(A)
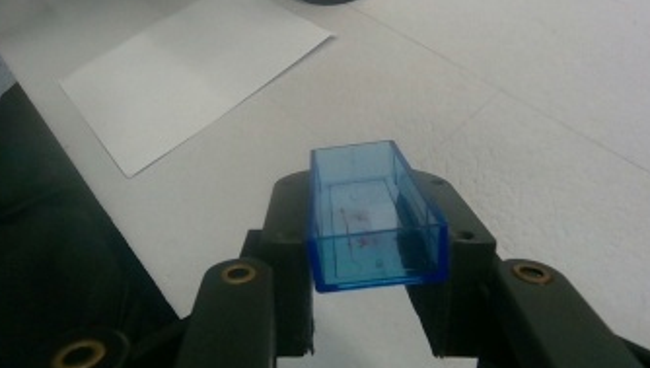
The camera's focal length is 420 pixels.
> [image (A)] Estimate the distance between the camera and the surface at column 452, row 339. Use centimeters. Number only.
7.8
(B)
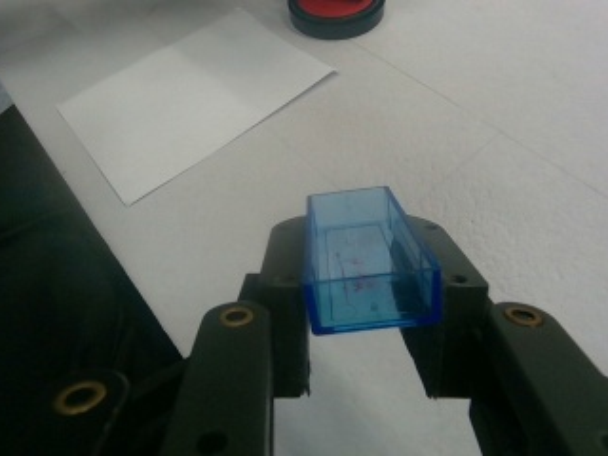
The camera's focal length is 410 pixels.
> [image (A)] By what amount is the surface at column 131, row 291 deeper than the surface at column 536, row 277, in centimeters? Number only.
14.9
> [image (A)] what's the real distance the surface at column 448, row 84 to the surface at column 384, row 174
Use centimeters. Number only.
14.5
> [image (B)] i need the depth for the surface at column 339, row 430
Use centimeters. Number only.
15.7
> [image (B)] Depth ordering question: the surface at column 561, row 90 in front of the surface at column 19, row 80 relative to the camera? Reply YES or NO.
YES
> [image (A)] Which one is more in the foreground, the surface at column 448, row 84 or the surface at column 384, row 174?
surface at column 384, row 174
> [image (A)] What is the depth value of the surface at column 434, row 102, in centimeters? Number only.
23.4
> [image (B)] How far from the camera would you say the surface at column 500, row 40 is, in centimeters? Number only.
26.6
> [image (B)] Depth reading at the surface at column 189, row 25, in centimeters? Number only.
30.7
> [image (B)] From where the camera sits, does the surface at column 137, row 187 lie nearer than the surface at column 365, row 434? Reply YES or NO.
NO
